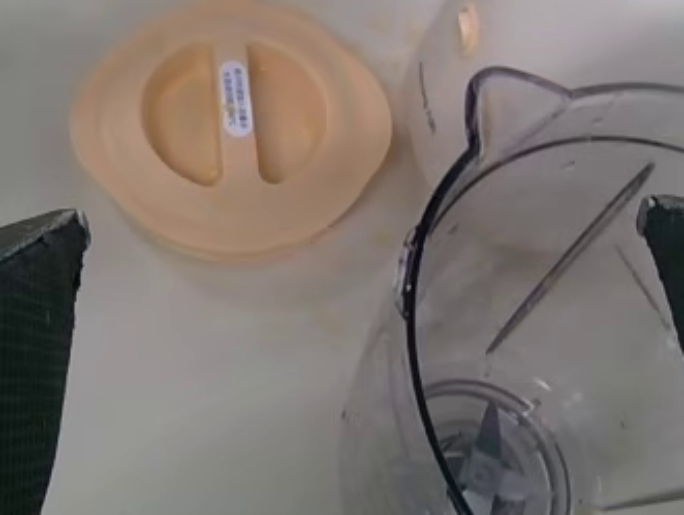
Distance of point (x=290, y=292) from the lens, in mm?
about 339 mm
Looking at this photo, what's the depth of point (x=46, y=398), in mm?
about 85 mm
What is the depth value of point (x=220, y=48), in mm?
about 358 mm
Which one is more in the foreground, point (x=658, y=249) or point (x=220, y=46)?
point (x=658, y=249)
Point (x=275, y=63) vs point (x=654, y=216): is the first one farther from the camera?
yes
